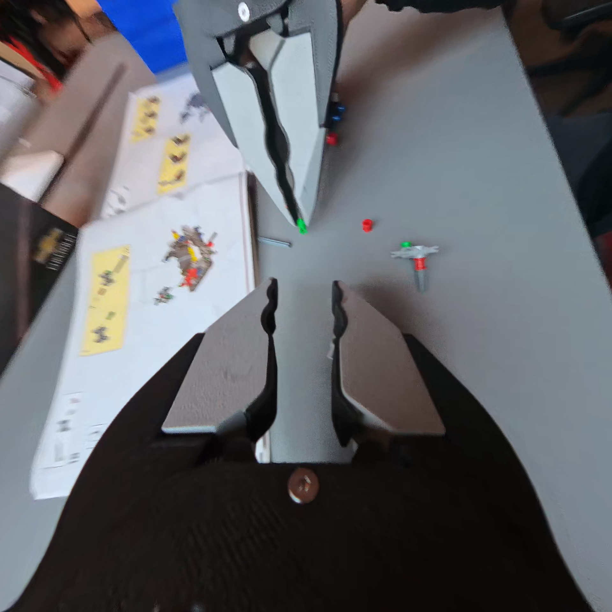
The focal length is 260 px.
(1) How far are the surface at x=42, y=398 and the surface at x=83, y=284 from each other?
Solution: 11.0 centimeters
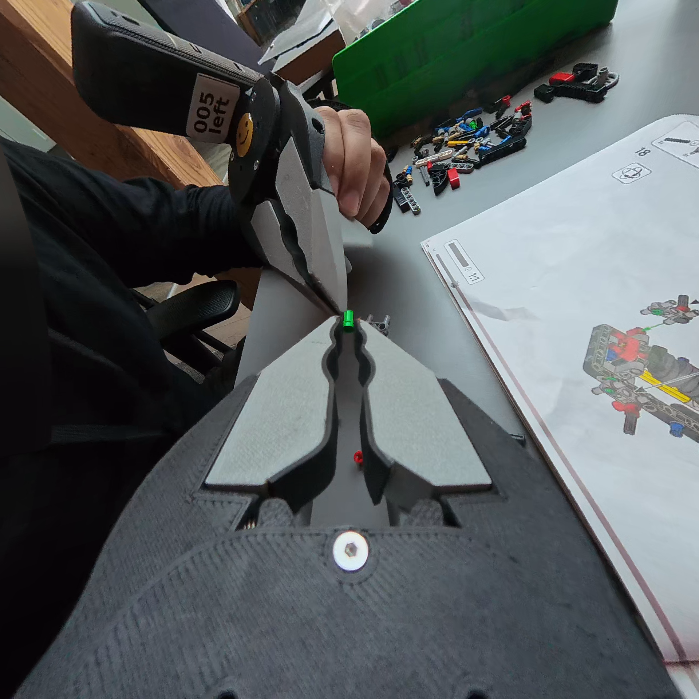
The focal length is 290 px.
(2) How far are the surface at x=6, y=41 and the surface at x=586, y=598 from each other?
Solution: 100.8 centimeters
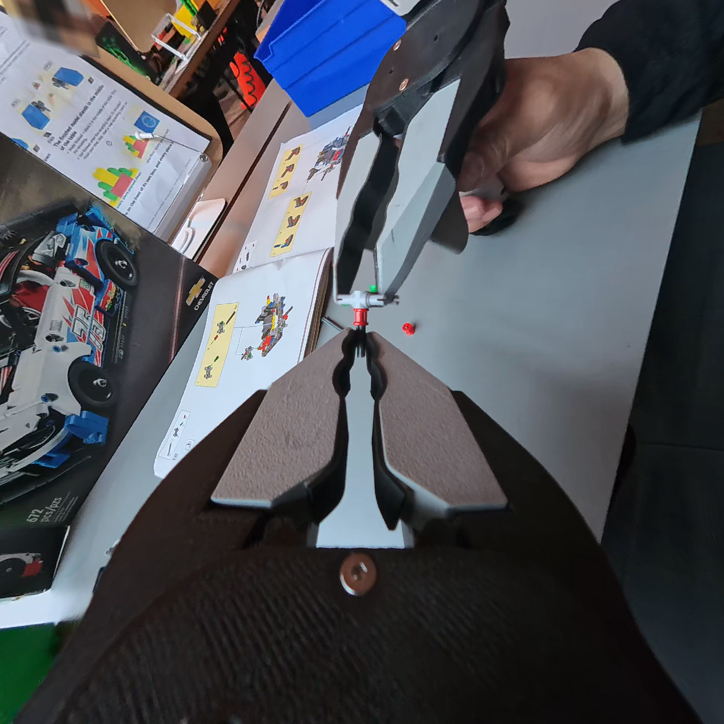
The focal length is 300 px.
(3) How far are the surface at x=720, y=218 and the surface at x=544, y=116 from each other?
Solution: 20.4 centimeters
